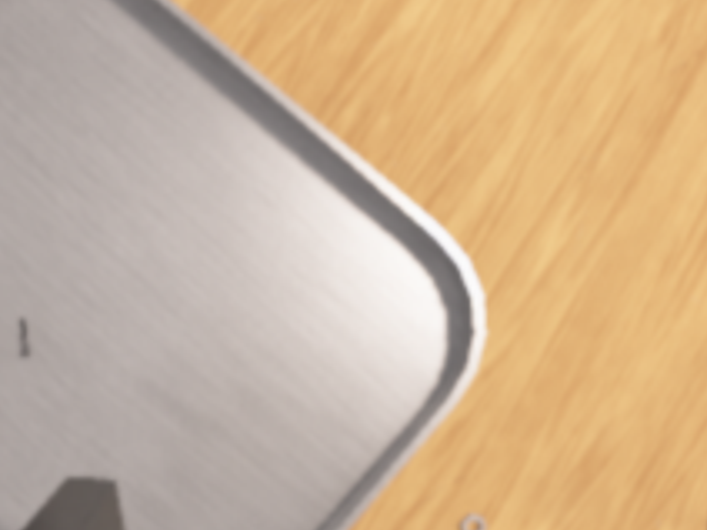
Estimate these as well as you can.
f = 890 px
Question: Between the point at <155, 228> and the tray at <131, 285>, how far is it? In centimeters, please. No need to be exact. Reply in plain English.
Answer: The actual distance between the tray at <131, 285> and the point at <155, 228> is close to 3 cm.

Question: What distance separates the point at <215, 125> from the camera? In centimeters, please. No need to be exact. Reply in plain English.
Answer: The camera is separated from the point at <215, 125> by 38 cm.

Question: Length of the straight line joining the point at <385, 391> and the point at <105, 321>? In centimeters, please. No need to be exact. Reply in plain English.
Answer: The direct distance between the point at <385, 391> and the point at <105, 321> works out to 12 cm.

